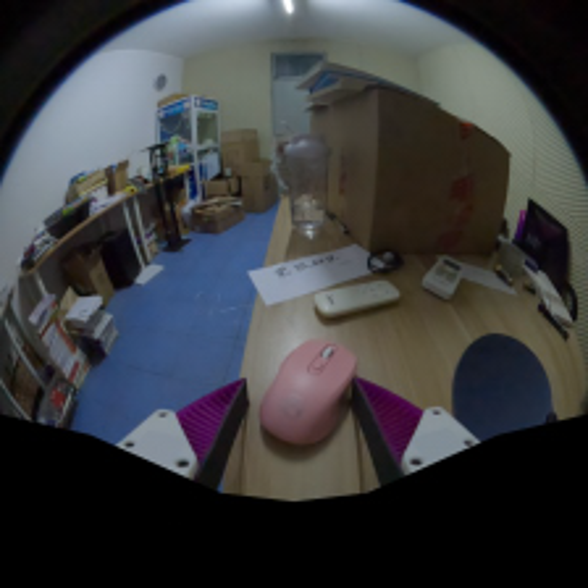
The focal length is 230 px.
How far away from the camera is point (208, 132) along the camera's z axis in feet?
8.569

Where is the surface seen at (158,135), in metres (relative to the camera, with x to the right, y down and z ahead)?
(-1.906, -2.223, 2.177)

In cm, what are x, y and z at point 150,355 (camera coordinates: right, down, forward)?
(-82.2, 35.7, 109.4)

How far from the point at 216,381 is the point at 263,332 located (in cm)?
89.6

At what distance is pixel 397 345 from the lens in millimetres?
239

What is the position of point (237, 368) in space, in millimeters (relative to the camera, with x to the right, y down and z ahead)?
(-281, 372, 1070)

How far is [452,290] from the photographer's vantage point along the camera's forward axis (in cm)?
29.3

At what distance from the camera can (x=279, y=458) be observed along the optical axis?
0.487ft

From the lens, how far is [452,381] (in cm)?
18.8

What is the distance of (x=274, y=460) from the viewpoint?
14.6 cm

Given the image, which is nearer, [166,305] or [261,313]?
[261,313]

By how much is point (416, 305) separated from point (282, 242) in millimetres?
281

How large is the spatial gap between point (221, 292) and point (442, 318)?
4.843ft

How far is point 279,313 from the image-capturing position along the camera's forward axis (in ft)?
0.947

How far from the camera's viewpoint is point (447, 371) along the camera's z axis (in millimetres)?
201

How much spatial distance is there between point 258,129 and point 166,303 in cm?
296.3

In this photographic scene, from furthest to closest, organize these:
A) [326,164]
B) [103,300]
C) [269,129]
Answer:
[269,129], [103,300], [326,164]

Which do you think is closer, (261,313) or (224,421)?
(224,421)

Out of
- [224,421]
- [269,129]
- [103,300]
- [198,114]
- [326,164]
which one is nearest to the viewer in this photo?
[224,421]

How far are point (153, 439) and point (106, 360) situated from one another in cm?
150.4

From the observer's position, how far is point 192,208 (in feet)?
7.805

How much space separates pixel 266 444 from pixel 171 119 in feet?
11.715

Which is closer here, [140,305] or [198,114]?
[140,305]
